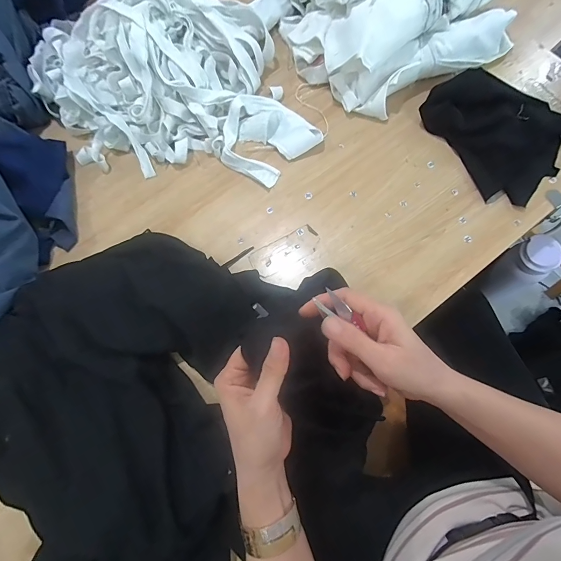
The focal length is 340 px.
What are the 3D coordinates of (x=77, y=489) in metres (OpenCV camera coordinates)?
(-0.250, 0.261, 0.438)

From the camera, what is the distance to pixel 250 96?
586 millimetres

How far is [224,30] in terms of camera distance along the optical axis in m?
0.569

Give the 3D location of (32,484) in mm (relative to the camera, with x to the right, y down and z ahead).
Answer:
(-309, 258, 448)

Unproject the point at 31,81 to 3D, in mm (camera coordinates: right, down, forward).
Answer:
(-416, -334, 627)

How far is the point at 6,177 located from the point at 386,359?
1.999ft

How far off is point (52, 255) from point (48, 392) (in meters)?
0.217

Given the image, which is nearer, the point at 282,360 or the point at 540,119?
the point at 282,360

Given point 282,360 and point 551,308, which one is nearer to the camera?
point 282,360

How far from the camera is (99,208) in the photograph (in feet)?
1.956

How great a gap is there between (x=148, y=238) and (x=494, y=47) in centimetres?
63.5

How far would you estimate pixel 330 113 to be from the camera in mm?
590

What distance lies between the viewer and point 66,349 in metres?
0.482

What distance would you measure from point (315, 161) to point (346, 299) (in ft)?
1.156

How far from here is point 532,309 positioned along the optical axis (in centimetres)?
114.2

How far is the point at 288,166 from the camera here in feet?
1.886

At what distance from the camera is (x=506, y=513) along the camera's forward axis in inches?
13.17

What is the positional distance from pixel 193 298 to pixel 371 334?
0.282m

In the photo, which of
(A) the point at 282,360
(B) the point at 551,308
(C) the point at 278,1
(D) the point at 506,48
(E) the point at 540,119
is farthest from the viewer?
(B) the point at 551,308

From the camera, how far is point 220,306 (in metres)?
0.486

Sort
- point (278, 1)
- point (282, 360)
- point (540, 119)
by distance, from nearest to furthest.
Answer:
point (282, 360), point (540, 119), point (278, 1)

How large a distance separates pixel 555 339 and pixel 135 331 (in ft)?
3.622

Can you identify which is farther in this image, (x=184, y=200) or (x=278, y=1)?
(x=278, y=1)
